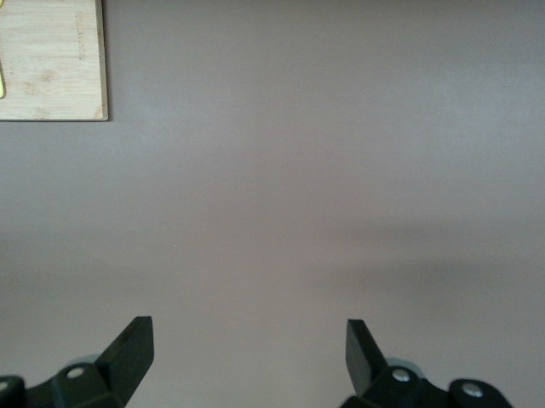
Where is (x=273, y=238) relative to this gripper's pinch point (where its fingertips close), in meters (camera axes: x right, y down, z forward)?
(0.009, -0.005, 0.385)

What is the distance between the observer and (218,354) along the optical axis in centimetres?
58.1

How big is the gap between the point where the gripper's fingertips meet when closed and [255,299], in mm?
414

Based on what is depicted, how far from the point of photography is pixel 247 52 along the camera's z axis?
50.8cm

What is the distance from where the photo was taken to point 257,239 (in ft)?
1.80

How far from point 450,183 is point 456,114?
0.11 metres

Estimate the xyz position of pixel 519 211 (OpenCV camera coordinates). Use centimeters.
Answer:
(40.1, 1.0, 53.5)

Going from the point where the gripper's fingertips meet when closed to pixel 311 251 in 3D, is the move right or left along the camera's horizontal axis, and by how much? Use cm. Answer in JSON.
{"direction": "right", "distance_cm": 7.2}

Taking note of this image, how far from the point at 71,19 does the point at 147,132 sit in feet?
0.65

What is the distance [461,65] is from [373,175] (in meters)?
0.21

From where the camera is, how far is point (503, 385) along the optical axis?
58.0 cm

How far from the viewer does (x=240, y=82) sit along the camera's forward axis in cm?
51.4

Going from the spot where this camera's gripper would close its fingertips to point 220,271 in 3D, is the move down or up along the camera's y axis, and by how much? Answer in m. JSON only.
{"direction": "down", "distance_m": 0.053}

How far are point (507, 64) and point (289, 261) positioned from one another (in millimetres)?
459

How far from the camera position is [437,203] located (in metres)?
0.54

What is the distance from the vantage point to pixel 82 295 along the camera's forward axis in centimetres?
56.9

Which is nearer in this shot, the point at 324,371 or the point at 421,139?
the point at 421,139

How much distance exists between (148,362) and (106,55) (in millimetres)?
520

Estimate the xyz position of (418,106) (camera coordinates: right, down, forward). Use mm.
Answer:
(226, -155, 514)

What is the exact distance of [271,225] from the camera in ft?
1.79

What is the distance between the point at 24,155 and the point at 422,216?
662mm

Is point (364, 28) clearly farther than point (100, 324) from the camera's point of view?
No

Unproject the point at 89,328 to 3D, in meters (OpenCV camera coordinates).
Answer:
(-0.327, 0.218, 0.578)

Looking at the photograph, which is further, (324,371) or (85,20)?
(324,371)

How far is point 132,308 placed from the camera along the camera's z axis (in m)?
0.57
